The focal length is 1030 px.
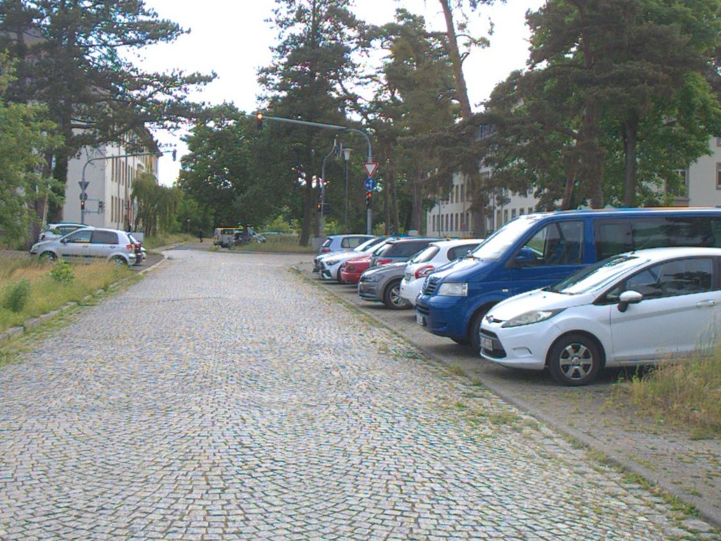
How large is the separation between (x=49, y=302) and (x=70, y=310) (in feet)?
2.30

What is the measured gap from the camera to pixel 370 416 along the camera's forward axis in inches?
352

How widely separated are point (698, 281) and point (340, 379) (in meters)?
4.71

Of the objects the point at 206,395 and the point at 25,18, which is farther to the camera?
the point at 25,18

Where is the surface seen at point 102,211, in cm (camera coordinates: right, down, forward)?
(-1915, -418, 7495)

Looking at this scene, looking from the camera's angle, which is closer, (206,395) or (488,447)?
(488,447)

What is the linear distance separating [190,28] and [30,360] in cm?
4797

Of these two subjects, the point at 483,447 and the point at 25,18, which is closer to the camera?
the point at 483,447

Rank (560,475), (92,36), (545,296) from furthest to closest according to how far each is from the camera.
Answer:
(92,36) → (545,296) → (560,475)

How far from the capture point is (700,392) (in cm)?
997

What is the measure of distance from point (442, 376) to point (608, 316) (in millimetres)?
1997

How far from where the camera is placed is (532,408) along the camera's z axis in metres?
10.1

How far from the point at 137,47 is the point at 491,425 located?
5109 cm

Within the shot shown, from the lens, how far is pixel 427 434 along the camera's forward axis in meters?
8.25

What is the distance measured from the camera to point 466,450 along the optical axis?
768cm

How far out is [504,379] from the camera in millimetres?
12056

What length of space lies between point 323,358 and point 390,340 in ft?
10.1

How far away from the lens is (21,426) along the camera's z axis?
801 cm

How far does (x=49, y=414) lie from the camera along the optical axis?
864 cm

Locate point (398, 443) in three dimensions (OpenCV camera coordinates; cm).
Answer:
(28, 122, 772)

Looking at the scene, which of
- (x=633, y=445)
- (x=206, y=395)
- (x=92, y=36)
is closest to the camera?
(x=633, y=445)

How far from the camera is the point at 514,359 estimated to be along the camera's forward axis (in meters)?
11.9

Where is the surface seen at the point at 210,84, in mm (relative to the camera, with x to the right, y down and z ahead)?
(-8604, -10139, 58112)
